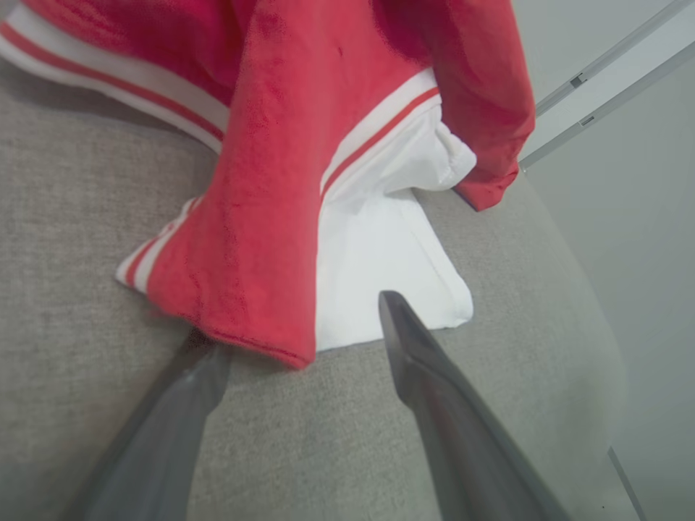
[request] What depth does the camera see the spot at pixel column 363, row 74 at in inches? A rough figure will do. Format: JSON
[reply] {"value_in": 5}
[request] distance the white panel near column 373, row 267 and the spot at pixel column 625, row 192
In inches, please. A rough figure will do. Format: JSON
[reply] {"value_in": 46}
